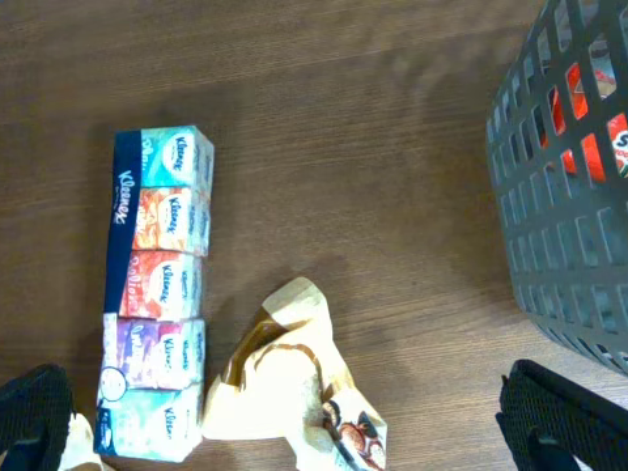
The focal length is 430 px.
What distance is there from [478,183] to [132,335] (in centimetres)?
32.5

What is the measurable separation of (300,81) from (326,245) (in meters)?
0.17

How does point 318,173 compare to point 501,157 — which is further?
point 318,173

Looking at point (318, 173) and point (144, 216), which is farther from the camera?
point (318, 173)

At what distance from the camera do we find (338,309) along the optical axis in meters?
0.38

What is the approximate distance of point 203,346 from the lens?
1.228 feet

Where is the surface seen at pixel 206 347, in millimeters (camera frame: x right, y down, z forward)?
(-99, 102, 385)

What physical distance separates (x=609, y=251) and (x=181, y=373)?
291mm

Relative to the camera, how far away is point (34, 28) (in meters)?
0.44

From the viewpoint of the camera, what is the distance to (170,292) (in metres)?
0.33

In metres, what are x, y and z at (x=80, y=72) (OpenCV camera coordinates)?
(-0.245, -0.171, 0.434)

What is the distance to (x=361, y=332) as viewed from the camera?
38.0 cm

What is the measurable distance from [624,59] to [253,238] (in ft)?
0.98

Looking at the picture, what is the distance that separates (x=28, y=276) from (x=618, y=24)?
480 mm

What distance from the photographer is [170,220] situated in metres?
0.34

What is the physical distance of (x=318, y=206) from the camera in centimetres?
39.9

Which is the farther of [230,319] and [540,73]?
[230,319]

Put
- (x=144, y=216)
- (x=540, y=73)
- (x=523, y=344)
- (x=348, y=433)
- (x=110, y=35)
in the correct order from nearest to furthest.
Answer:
1. (x=540, y=73)
2. (x=348, y=433)
3. (x=144, y=216)
4. (x=523, y=344)
5. (x=110, y=35)

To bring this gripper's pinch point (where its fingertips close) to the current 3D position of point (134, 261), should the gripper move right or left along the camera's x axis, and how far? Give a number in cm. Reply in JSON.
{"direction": "left", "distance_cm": 13.9}

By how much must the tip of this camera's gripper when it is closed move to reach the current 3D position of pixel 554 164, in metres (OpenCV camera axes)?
(0.139, -0.074, 0.147)

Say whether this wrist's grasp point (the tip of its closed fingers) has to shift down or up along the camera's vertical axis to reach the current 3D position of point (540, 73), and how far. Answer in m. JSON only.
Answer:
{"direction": "up", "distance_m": 0.124}

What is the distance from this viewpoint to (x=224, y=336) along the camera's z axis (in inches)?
15.18

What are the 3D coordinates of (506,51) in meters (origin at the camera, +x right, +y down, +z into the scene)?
(0.184, -0.176, 0.411)

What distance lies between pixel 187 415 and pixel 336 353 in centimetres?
12.8

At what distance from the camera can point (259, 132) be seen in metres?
0.41

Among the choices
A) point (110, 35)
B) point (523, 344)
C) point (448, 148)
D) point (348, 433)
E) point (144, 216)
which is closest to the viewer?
point (348, 433)

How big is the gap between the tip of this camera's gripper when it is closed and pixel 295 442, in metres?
0.26
